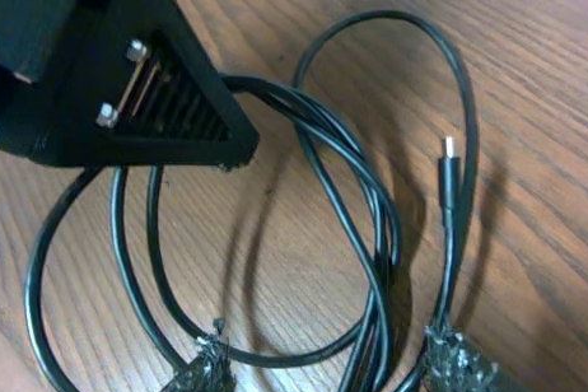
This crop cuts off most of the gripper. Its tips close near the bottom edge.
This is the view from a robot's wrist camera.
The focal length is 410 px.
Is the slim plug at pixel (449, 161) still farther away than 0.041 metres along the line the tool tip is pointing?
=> Yes.
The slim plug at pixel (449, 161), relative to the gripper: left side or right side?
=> Right.
